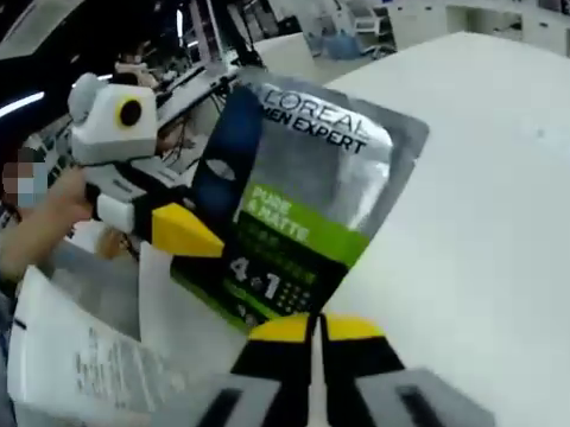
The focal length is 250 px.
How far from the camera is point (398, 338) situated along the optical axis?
15.7cm

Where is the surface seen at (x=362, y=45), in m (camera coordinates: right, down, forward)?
(0.955, -2.223, 2.642)

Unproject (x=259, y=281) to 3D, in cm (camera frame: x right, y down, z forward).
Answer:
(-1.6, 4.0, 14.3)

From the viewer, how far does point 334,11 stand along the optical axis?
8.441 feet

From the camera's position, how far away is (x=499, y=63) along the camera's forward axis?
332 millimetres

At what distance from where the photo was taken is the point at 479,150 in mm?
227

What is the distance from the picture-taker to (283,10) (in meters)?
3.017

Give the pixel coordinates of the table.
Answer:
(536,179)

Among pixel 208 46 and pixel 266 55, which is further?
pixel 266 55

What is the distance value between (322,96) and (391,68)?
1.710ft

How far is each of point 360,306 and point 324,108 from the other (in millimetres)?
154

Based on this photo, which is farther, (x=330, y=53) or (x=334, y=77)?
(x=330, y=53)

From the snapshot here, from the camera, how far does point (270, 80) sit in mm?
124

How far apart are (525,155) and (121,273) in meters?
0.635

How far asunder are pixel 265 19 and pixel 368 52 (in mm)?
2095

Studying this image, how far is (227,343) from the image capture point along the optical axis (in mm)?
216

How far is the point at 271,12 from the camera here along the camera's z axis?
3260 millimetres
